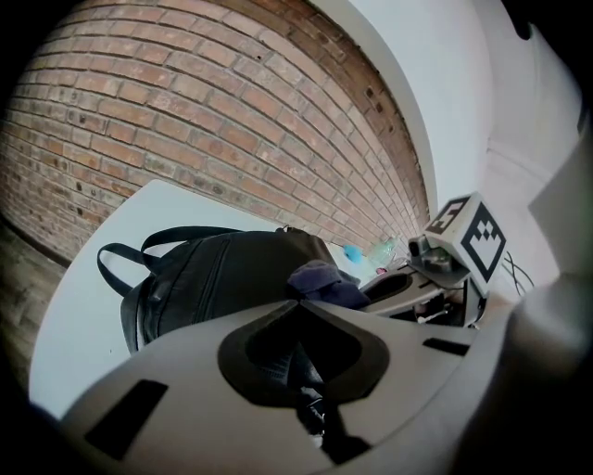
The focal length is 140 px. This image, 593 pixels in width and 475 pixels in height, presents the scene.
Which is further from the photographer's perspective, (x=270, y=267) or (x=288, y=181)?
(x=288, y=181)

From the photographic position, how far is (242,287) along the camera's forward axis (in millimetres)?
160

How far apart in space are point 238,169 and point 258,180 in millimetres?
75

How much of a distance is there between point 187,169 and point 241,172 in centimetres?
16.7

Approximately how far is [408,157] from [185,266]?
3.216 feet

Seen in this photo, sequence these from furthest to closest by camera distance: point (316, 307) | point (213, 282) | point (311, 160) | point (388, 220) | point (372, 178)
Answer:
1. point (388, 220)
2. point (372, 178)
3. point (311, 160)
4. point (213, 282)
5. point (316, 307)

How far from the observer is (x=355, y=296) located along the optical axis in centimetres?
13.6

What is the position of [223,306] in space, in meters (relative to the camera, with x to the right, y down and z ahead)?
(-0.079, 0.080, 0.133)

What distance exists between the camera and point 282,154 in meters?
0.413

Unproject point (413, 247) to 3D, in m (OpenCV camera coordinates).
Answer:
(0.139, 0.016, 0.136)

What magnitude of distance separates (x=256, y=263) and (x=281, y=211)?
36.9 centimetres

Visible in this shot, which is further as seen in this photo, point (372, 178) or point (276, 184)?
point (372, 178)

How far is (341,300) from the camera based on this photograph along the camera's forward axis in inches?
5.41

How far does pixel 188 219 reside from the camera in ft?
0.949

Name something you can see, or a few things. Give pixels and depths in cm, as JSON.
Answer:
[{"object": "backpack", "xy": [213, 275], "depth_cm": 16.2}]

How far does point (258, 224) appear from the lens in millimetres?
489

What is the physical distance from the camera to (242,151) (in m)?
0.367

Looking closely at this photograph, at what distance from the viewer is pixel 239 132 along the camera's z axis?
33.1cm
